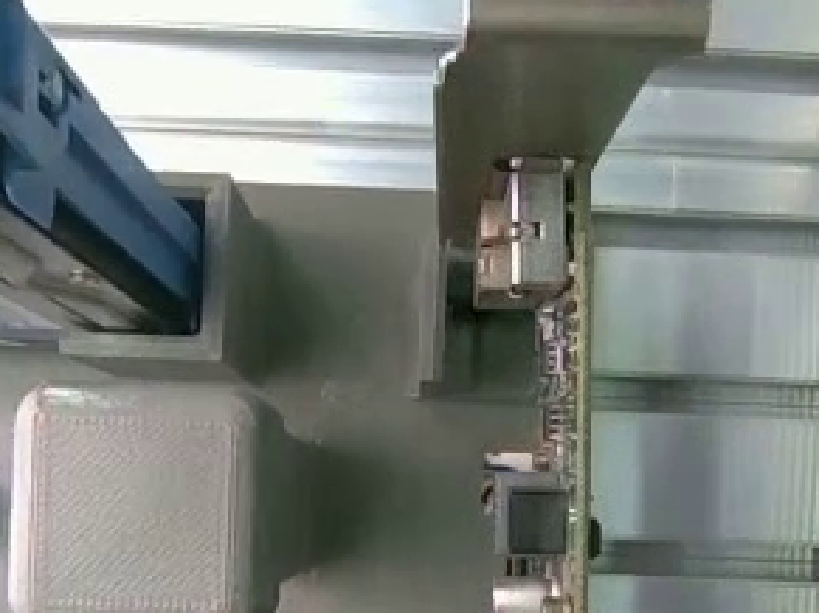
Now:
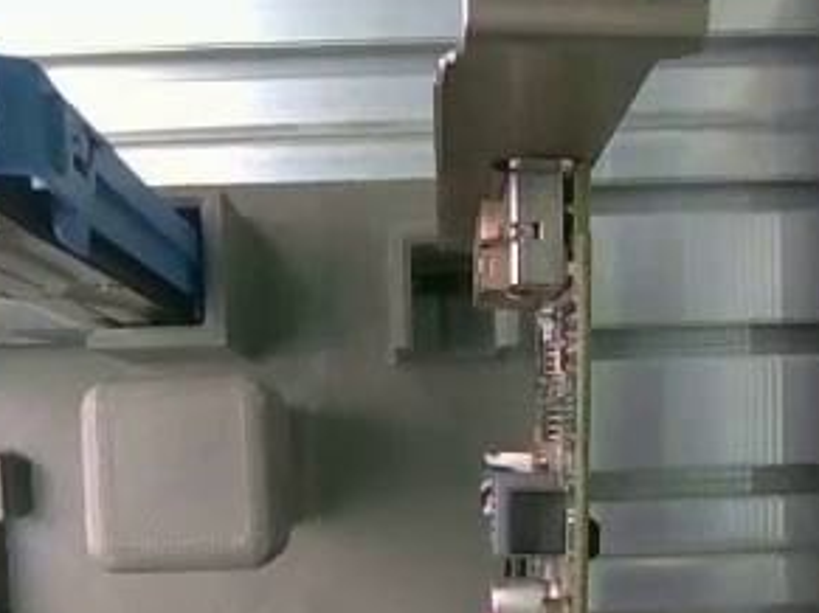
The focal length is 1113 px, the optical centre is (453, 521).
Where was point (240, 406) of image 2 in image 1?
[227, 426]
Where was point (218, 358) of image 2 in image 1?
[211, 375]
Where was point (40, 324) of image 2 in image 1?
[5, 321]
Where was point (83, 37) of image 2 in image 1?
[90, 8]
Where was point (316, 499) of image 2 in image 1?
[313, 548]
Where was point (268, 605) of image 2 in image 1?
out of view
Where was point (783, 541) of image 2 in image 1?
out of view
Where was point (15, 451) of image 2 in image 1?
out of view
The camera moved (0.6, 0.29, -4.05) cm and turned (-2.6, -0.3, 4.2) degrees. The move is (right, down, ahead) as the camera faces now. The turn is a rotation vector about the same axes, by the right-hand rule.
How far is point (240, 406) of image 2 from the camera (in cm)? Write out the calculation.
Same point in image 1: (227, 426)
Lens distortion: small
Corrected for the turn = (227, 426) rotated by (2.6, 0.3, -4.2) degrees = (224, 392)
Parallax in x = 224 − 240 = -16 px
Pixels from centre = 224 − 453 = -229 px
Depth = (focal length × move right − pixels from centre × move ahead) ÷ parallax = (1113 × 0.6 − (-229) × (-4.05)) ÷ (-16) = (667.8 − 927.45) ÷ (-16) = -259.65 ÷ (-16) = 16.2 cm
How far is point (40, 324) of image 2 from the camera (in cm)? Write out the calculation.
Same point in image 1: (5, 321)
Lens distortion: small
Corrected for the turn = (5, 321) rotated by (2.6, 0.3, -4.2) degrees = (-7, 302)
Parallax in x = -7 − 40 = -47 px
Pixels from centre = -7 − 453 = -460 px
Depth = (focal length × move right − pixels from centre × move ahead) ÷ parallax = (1113 × 0.6 − (-460) × (-4.05)) ÷ (-47) = (667.8 − 1863) ÷ (-47) = -1195.2 ÷ (-47) = 25.4 cm
